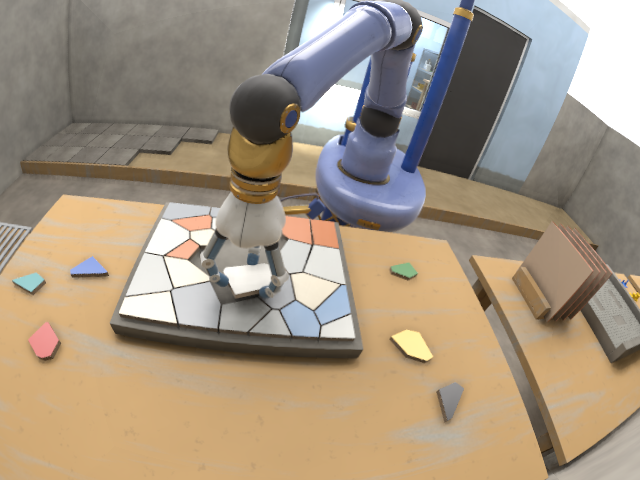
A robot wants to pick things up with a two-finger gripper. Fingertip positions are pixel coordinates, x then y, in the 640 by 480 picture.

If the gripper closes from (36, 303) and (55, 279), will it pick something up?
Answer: No

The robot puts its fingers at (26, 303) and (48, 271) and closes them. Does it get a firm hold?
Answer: Yes

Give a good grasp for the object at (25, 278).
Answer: [[19, 293], [38, 271]]

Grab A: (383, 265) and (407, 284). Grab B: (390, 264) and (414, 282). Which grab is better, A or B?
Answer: B

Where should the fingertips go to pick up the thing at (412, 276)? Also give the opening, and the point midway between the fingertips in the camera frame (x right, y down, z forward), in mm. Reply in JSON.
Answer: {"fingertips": [[395, 264], [411, 283]], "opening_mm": 61, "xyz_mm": [181, 73, 641]}

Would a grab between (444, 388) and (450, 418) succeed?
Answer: No

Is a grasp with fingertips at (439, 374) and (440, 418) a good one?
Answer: No

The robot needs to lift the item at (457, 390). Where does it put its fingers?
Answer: [[430, 390], [460, 409]]

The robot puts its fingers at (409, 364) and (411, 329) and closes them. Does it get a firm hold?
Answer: Yes

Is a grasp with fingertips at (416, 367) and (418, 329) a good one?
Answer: Yes

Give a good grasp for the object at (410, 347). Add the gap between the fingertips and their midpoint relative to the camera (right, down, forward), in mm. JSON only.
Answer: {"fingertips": [[396, 356], [420, 329]], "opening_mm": 86, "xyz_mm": [158, 181, 502]}

